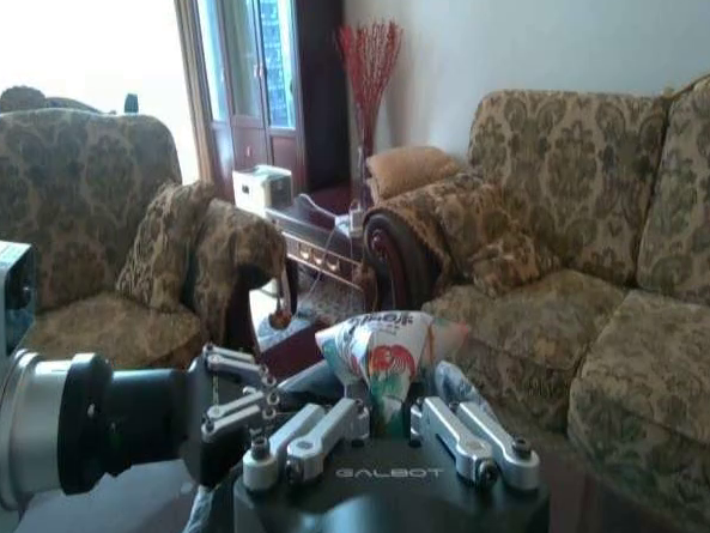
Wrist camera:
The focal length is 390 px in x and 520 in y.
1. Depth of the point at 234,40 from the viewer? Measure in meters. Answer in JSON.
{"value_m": 3.09}
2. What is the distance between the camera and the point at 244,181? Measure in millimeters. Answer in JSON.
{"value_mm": 2580}
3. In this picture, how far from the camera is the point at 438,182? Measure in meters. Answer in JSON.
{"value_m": 1.78}
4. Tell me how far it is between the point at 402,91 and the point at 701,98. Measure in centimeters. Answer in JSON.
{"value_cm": 151}
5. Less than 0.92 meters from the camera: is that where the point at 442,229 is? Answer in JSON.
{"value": false}
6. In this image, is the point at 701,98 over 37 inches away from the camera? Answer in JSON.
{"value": true}
